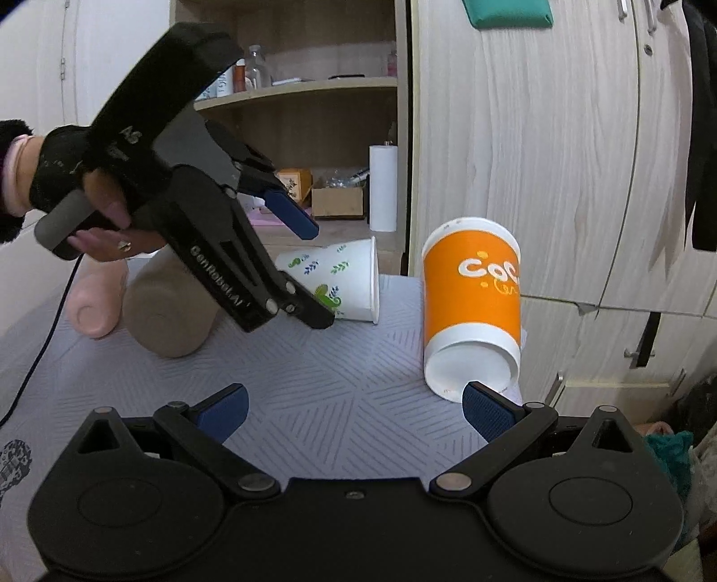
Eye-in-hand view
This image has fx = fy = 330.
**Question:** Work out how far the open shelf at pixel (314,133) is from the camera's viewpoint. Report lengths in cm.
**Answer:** It's 77.8 cm away.

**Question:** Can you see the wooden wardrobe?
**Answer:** Yes

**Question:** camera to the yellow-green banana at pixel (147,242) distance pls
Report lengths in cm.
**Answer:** I don't see any yellow-green banana in this image.

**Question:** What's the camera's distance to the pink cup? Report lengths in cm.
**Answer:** About 24.3 cm.

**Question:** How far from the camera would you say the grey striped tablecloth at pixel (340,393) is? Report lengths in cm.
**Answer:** The depth is 21.4 cm.

